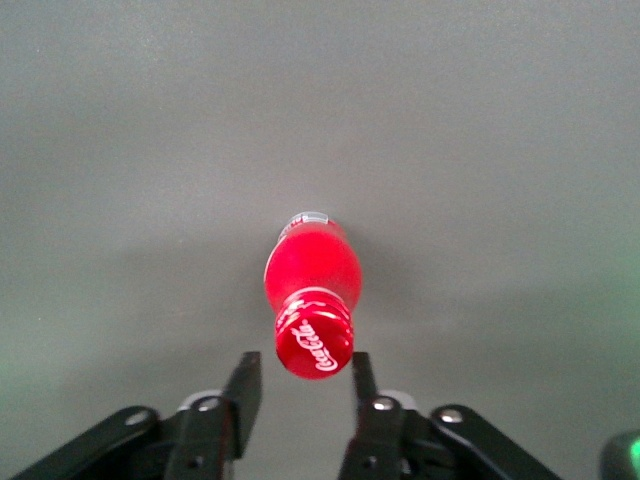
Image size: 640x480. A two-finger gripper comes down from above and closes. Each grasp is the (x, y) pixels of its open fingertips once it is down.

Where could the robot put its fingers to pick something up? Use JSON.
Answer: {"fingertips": [[253, 306], [375, 310]]}

